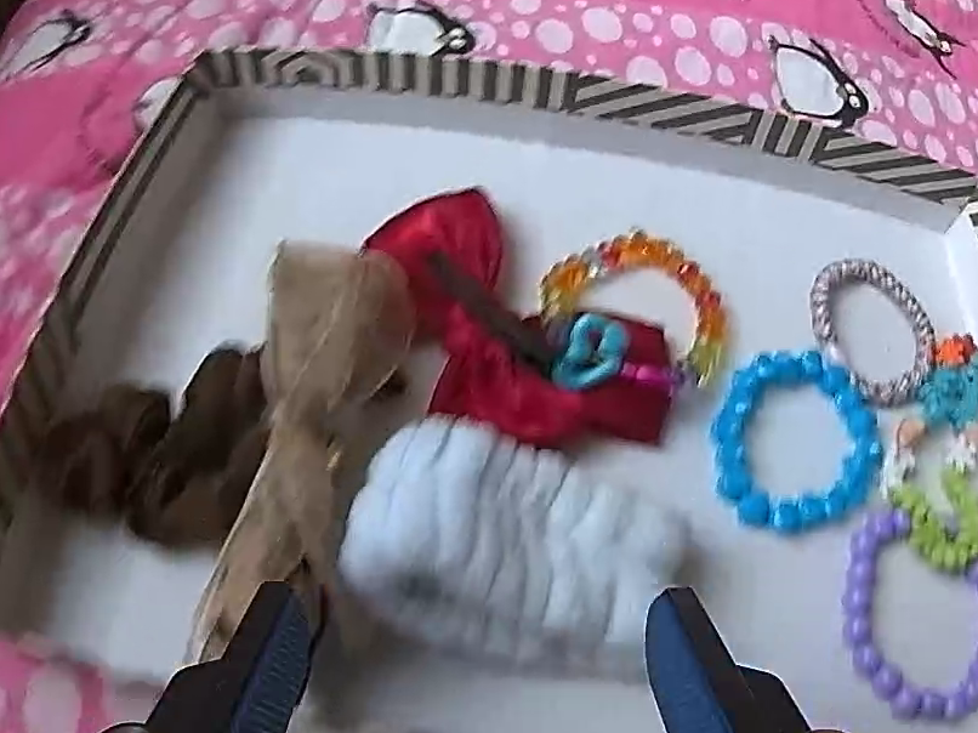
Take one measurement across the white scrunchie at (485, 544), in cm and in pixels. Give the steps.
Actual size ≈ 5.3 cm
Edges: (475, 653), (546, 450)
Size in the image = √((546 - 475)² + (653 - 450)²) = 215 px
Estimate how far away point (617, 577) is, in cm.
16.9
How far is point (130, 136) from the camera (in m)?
0.266
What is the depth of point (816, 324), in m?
0.239
